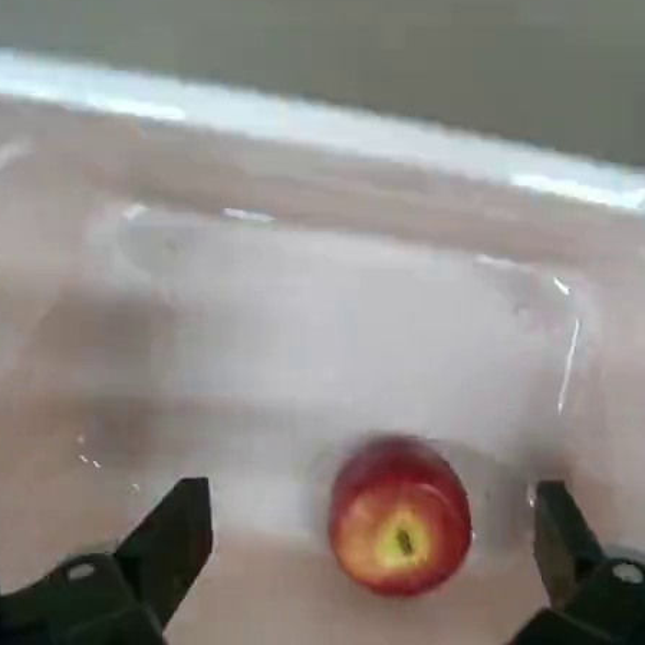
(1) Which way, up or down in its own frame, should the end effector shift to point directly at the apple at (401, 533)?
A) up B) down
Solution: B) down
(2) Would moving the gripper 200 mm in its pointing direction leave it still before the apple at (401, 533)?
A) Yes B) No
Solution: B) No
